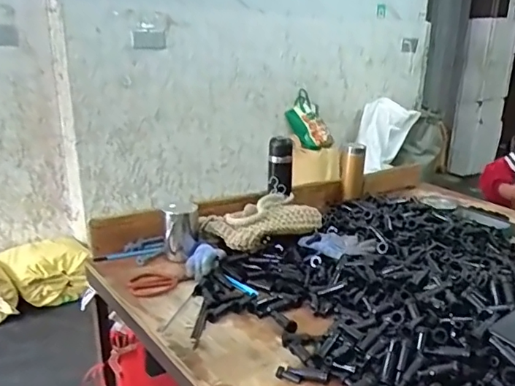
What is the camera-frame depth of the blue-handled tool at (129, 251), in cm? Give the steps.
Edges: (92, 260), (164, 245)
Actual size across the view ≈ 16.7 cm
Apparent size = √((164 − 92)² + (260 − 245)²) = 74 px
Focal length ≈ 510 px
Depth = focal length × actual size ÷ apparent size = 510 × 16.7 ÷ 74 = 115.1 cm
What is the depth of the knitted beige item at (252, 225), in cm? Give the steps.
Edges: (198, 229), (321, 215)
Actual size across the view ≈ 29.0 cm
Apparent size = √((321 − 198)² + (229 − 215)²) = 124 px
Depth = focal length × actual size ÷ apparent size = 510 × 29.0 ÷ 124 = 119.3 cm
